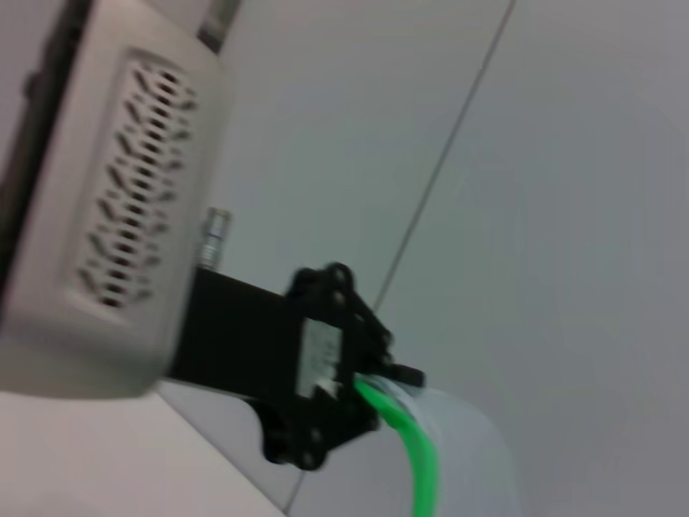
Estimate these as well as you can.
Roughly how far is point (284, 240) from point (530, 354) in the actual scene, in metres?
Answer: Approx. 0.283 metres.
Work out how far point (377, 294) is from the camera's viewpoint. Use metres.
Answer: Approx. 0.565 metres.
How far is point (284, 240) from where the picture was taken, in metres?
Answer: Approx. 0.653 metres.
